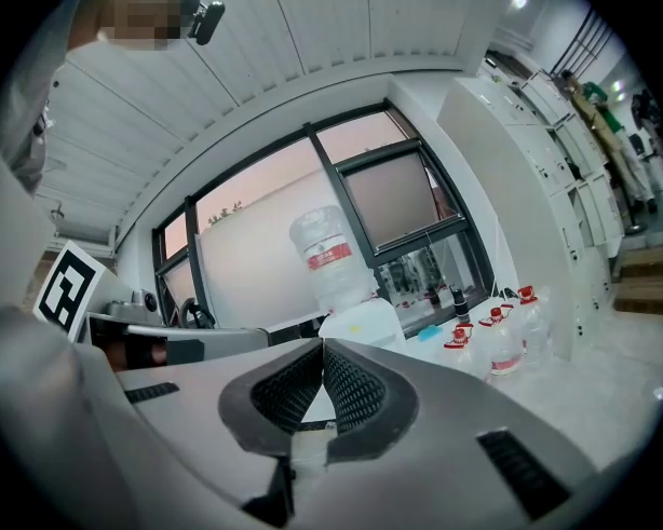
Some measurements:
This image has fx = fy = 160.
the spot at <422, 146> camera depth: 1.22 meters.
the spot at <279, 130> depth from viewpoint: 1.36 meters.
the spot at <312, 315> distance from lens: 1.31 meters.
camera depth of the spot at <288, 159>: 1.47 meters.
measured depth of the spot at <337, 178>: 1.30 meters.
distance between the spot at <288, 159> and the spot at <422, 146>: 1.32 meters.
